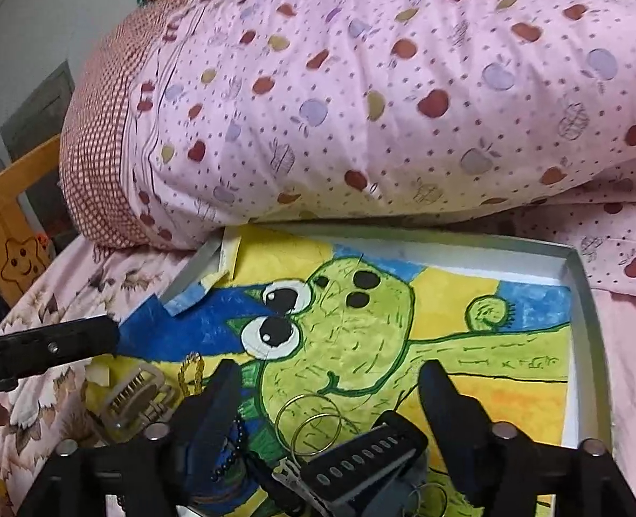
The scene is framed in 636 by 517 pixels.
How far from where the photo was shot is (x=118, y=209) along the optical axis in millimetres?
341

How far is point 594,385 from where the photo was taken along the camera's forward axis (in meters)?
0.14

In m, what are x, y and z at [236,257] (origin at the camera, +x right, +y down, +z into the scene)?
(-0.083, -0.002, 0.335)

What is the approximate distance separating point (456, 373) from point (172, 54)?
403 mm

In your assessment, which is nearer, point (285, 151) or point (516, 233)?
point (285, 151)

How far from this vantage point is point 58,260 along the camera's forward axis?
1.390 ft

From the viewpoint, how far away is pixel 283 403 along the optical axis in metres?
0.21

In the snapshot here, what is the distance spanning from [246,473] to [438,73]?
0.888 feet

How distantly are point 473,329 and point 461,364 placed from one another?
0.03 metres

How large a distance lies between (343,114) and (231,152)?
0.308 feet

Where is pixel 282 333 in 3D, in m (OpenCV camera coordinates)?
(-0.029, 0.061, 0.263)

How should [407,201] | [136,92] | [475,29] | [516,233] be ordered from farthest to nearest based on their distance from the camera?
[136,92] → [516,233] → [407,201] → [475,29]

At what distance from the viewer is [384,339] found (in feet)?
0.77

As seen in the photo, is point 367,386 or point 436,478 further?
point 367,386

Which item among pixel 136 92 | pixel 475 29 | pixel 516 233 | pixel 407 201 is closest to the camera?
pixel 475 29

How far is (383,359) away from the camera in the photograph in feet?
0.73

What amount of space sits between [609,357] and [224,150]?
33.3 centimetres

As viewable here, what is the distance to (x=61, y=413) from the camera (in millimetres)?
225

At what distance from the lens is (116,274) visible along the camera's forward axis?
0.41 metres

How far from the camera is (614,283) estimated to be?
7.65 inches

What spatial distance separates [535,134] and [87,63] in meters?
0.64

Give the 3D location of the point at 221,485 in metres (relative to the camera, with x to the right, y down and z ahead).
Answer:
(-0.061, 0.137, 0.162)

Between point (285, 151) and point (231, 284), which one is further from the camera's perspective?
point (231, 284)
